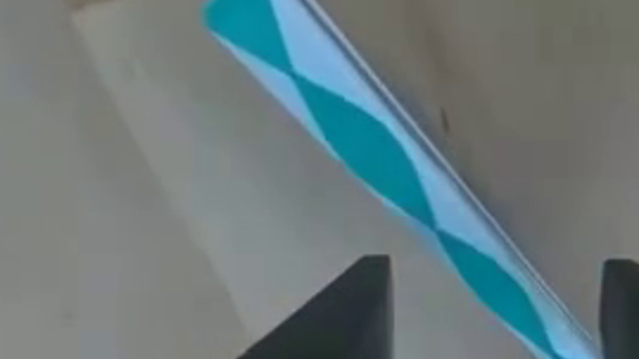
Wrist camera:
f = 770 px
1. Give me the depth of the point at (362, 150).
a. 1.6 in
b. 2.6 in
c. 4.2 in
c. 4.2 in
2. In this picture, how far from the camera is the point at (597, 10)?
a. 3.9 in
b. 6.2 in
a. 3.9 in
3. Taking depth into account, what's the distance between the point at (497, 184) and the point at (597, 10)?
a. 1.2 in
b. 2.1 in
a. 1.2 in
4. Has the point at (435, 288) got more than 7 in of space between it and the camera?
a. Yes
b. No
b. No
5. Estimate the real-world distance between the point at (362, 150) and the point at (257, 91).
0.7 in.
